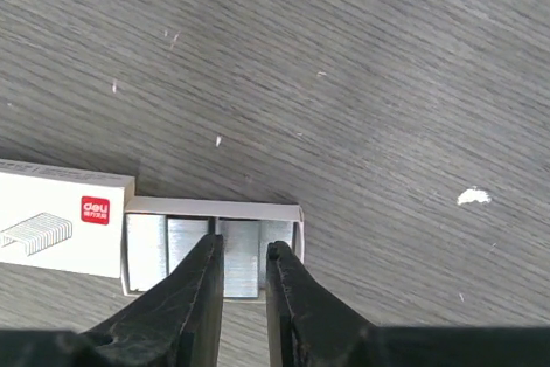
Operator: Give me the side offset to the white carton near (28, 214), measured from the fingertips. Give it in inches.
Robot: 2.5 left
